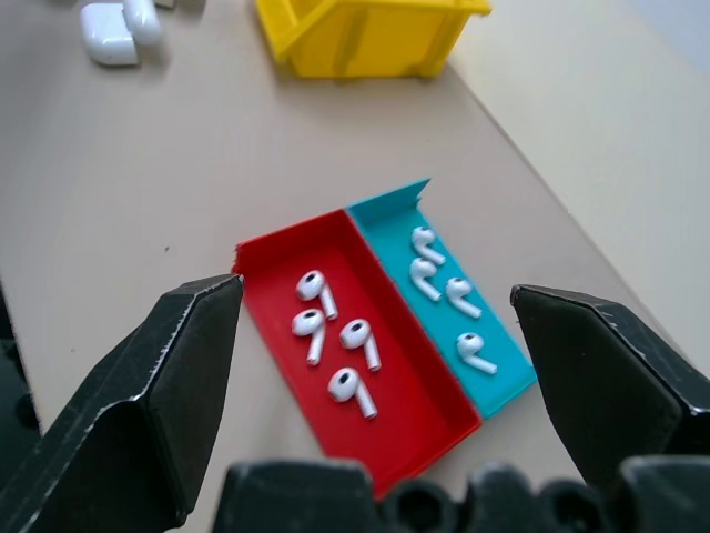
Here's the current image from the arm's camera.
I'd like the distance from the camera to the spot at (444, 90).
406 mm

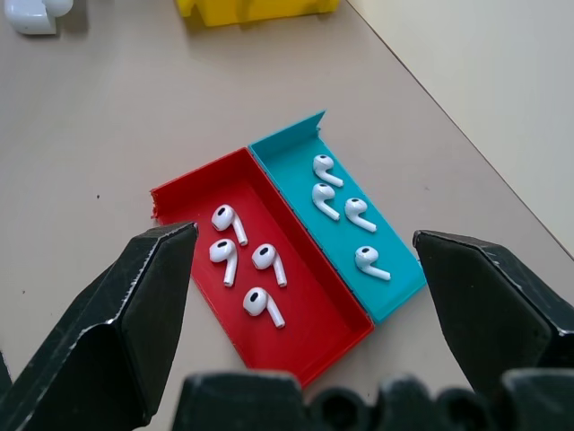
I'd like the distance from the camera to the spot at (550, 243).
292 mm

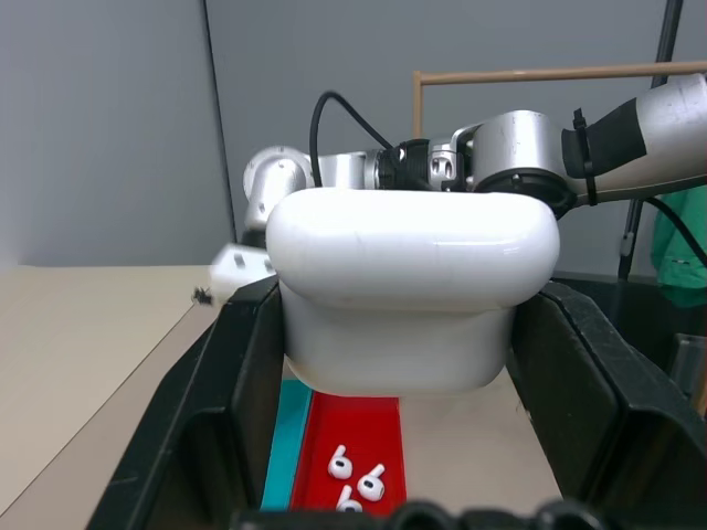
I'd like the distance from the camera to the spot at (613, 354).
64 mm

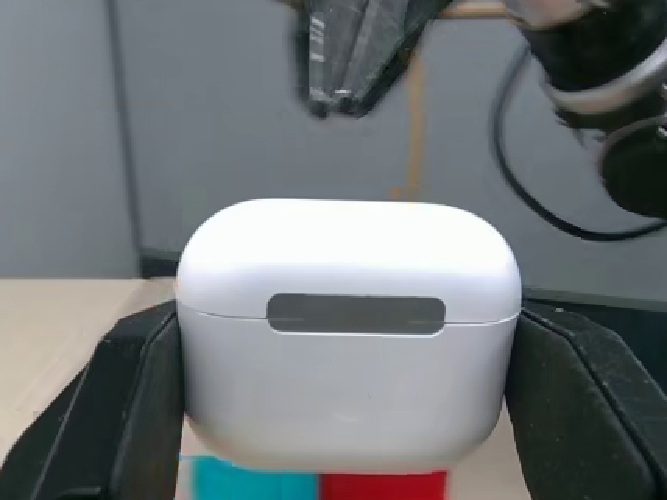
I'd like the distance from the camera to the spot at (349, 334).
87 mm

